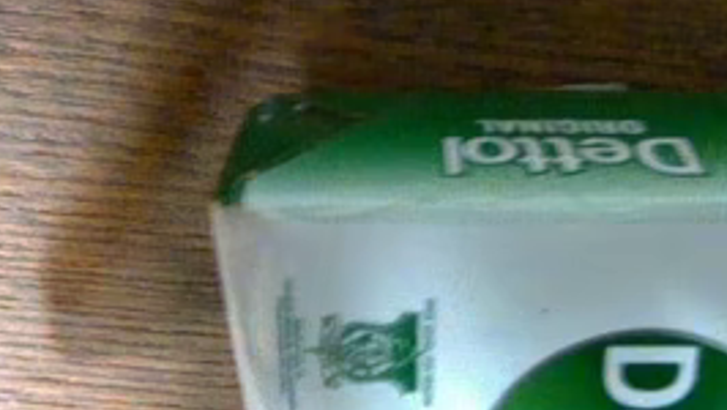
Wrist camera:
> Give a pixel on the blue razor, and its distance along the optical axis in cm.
I can't spot any blue razor.
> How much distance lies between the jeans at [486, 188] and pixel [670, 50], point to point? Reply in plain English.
I can't see the jeans here.
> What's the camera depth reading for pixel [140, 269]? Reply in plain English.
10.4cm, roughly.
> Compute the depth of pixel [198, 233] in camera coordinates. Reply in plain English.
The depth is 10.1cm.
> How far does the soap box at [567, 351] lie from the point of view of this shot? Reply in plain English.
Roughly 7.1cm.
